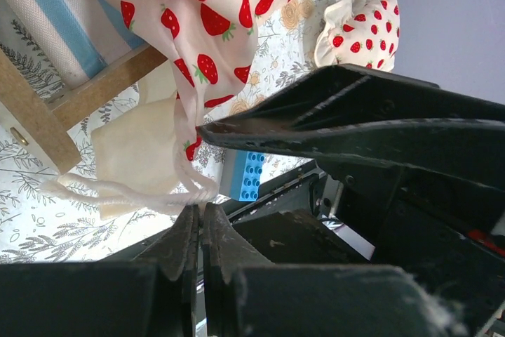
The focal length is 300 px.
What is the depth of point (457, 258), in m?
0.12
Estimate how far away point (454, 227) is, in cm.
12.3
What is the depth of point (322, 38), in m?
0.45
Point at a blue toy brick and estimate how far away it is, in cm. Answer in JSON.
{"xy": [244, 161], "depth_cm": 37.0}
